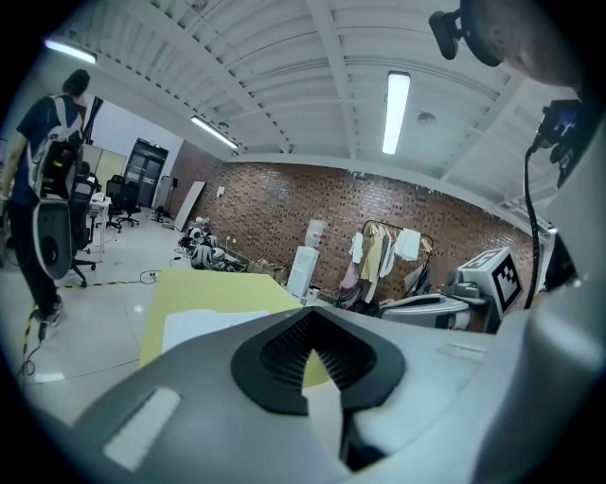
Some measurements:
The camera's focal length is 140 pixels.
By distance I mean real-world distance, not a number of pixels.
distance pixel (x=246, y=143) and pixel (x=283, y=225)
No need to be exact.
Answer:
That's roughly 258 cm.
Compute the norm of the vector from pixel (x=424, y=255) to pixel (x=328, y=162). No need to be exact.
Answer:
They're about 245 cm apart.
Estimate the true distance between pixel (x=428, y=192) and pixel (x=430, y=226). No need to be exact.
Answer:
60 cm or so.
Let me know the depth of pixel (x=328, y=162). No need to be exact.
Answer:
About 263 cm.
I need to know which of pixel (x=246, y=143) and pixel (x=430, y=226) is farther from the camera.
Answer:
Pixel (x=246, y=143).
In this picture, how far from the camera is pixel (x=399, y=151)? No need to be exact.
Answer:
About 200 cm from the camera.
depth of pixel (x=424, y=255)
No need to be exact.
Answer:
195 cm or so.
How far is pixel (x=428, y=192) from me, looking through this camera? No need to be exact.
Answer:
Around 197 cm.
